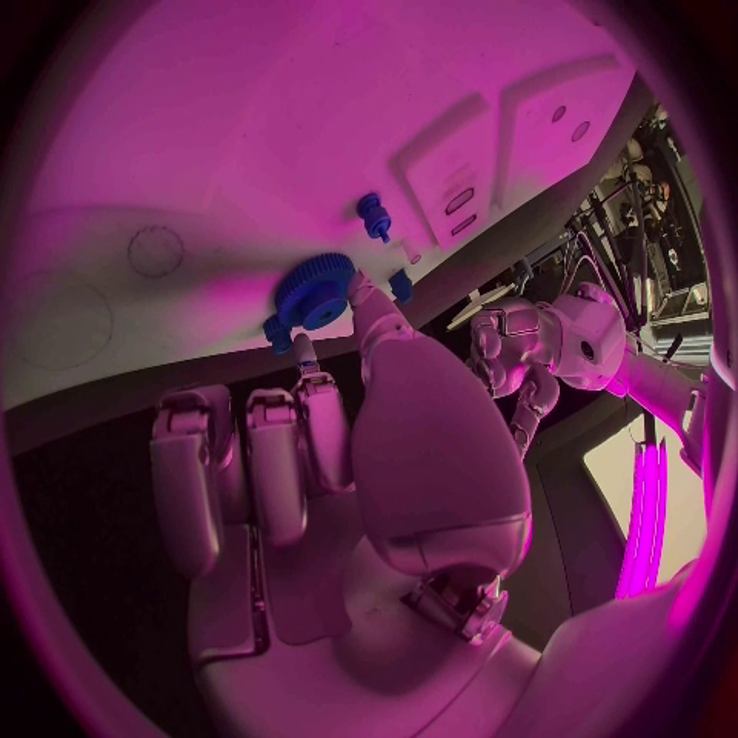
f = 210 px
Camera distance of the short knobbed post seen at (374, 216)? 0.092 m
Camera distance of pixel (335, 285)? 0.129 m
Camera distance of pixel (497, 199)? 0.133 m
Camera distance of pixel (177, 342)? 0.100 m
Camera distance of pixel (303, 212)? 0.083 m
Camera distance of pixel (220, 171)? 0.045 m
